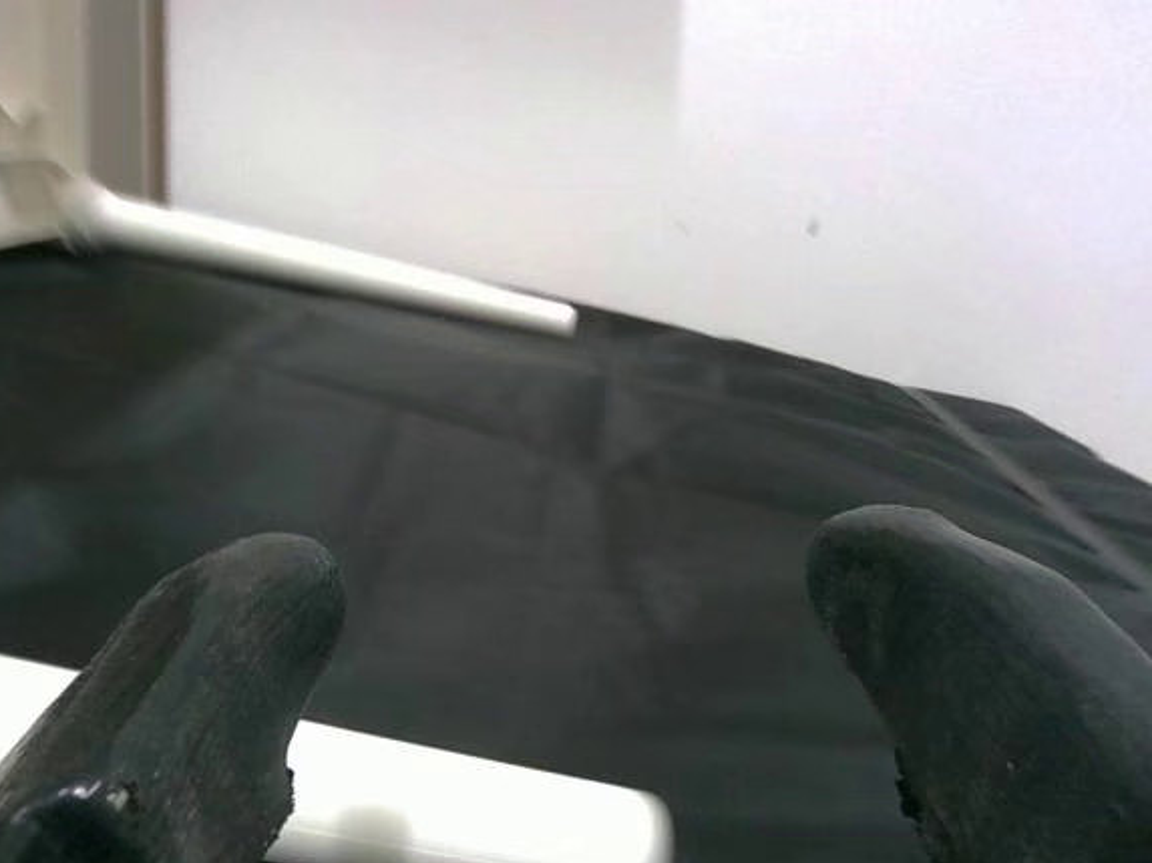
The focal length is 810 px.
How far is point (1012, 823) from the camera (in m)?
0.066
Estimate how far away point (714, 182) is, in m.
0.635
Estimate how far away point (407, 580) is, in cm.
24.8
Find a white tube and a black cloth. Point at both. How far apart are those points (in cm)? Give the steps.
White tube: at (103, 220), depth ≈ 57.4 cm
Black cloth: at (569, 528), depth ≈ 30.2 cm
Gap in the image plane ≈ 36.5 cm
Depth gap = 57.4 - 30.2 = 27.2 cm
Straight-line distance = √(gap in the image plane² + depth gap²) = √(36.5² + 27.2²) = 45.5 cm
